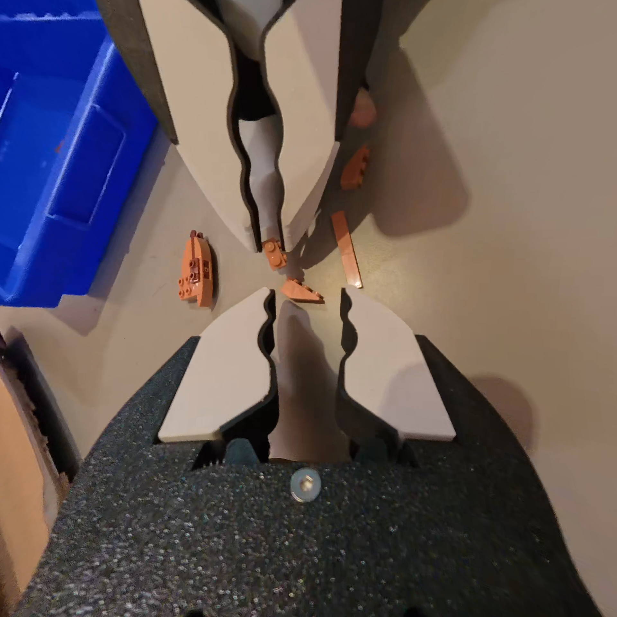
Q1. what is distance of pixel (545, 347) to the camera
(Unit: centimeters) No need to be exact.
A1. The camera is 12 cm from pixel (545, 347).

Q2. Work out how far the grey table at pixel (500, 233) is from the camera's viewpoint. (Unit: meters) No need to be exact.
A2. 0.13 m.

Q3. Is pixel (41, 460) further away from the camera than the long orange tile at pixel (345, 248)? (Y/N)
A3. Y.

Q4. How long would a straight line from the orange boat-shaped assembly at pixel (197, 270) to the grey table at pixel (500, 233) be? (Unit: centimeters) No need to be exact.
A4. Looks like 17 cm.

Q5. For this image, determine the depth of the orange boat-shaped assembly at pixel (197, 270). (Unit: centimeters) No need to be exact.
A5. The depth is 17 cm.

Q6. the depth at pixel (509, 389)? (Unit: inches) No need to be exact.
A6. Somewhere near 5 in.

